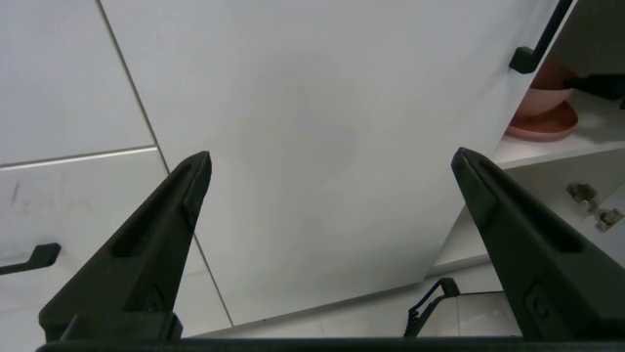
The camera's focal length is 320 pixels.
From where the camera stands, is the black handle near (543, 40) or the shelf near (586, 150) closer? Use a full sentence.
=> Between the black handle near (543, 40) and the shelf near (586, 150), the one closer to the camera is the black handle.
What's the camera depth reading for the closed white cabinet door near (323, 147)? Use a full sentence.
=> The distance from the camera to the closed white cabinet door near (323, 147) is 29 cm.
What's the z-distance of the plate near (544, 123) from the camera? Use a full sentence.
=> Seen from the camera, the plate near (544, 123) lies at a depth of 46 cm.
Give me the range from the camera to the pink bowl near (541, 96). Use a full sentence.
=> The z-distance from the camera to the pink bowl near (541, 96) is 43 cm.
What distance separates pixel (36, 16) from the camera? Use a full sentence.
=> The estimated depth of pixel (36, 16) from the camera is 17 cm.
